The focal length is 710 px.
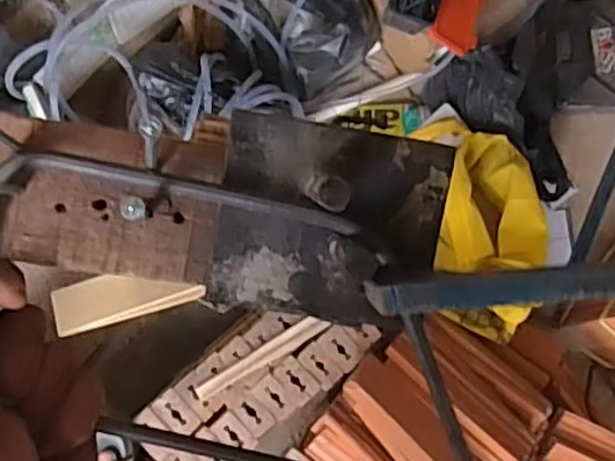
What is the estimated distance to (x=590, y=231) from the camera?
1291 mm

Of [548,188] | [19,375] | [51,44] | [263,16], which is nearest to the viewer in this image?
[19,375]

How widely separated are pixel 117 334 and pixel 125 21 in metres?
0.490

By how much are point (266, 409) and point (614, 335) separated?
1.825ft

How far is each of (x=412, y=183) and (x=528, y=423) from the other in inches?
33.06

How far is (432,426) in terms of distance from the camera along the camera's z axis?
978 millimetres

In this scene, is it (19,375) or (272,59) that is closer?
(19,375)

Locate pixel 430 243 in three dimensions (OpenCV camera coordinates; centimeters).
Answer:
(5.1, 0.6, 29.5)

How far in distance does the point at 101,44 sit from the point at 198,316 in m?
0.462

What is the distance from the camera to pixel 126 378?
1182 mm

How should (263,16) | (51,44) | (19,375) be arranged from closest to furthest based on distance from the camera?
(19,375)
(51,44)
(263,16)

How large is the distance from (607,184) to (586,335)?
311 millimetres

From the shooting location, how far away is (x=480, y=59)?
1196mm

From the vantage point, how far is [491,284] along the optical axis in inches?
10.39

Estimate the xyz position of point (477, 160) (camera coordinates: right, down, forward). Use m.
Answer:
(0.280, -0.115, 1.160)

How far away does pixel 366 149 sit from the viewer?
28.6cm

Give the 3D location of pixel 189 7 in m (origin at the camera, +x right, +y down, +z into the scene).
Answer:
(-0.180, -0.342, 1.095)

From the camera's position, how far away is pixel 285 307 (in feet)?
0.962

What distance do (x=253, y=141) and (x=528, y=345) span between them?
38.29 inches

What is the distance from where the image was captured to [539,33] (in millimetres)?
1271

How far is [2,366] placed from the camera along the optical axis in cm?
27.2

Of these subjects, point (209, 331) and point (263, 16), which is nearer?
point (263, 16)

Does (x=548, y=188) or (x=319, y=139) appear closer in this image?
(x=319, y=139)
